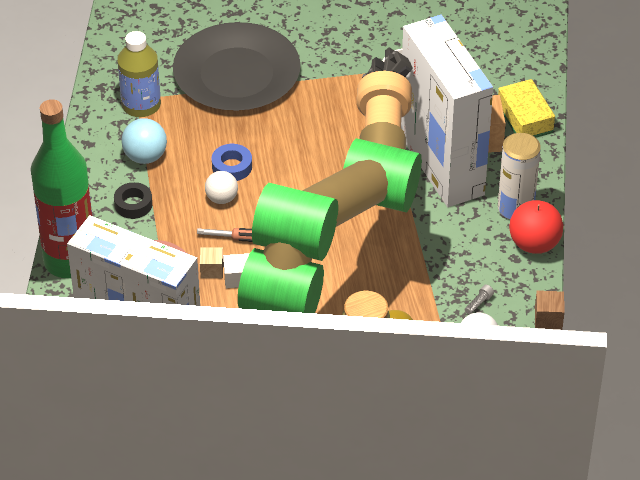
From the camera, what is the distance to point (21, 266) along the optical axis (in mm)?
4040

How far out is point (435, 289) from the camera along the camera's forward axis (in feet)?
10.31

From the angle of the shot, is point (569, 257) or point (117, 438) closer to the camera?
point (117, 438)

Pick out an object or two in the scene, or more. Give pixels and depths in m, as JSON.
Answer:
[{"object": "can", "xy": [518, 172], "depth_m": 3.151}, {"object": "bolt", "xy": [480, 298], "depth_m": 3.113}]

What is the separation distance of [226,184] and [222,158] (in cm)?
9.0

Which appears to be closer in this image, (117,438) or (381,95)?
(117,438)

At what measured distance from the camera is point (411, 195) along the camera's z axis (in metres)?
3.07

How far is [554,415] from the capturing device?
96.83 inches

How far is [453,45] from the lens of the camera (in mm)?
3155

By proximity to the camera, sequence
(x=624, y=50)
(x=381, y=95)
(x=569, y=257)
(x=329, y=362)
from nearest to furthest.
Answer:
(x=329, y=362), (x=381, y=95), (x=569, y=257), (x=624, y=50)

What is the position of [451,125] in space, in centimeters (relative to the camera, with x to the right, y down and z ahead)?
(18.4, -16.0, 312.5)

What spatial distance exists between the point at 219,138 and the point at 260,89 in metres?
0.12

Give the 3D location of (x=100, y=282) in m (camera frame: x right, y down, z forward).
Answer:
(-0.290, 0.056, 2.955)

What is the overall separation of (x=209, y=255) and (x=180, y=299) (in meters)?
0.24

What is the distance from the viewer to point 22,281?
4.02 meters

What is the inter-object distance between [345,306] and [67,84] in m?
1.55

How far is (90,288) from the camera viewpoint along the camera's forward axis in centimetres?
297.6

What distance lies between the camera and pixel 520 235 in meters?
3.15
